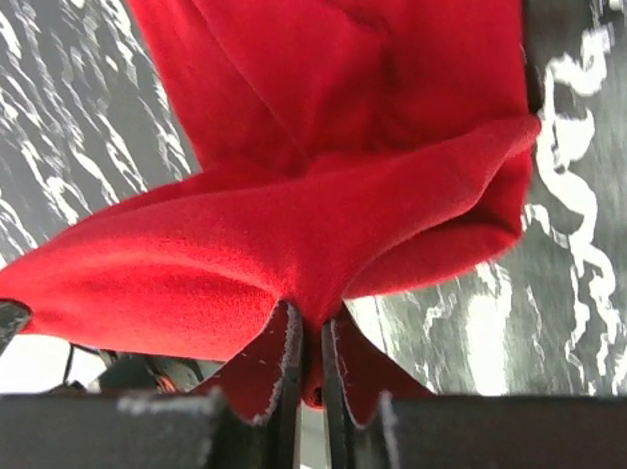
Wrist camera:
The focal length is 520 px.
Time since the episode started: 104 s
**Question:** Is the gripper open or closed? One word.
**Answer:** Closed

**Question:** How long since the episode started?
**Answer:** 104 s

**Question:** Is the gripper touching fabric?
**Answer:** Yes, the gripper's fingers are pinching the fabric.

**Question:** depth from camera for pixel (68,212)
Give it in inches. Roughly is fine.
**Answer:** 21 in

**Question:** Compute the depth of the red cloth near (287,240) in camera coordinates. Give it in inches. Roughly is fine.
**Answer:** 6 in

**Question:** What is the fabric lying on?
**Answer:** The fabric is lying on a dark surface with white streaks.

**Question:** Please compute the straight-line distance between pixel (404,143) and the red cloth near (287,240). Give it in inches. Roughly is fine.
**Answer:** 5 in

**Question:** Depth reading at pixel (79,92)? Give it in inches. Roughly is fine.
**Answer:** 16 in

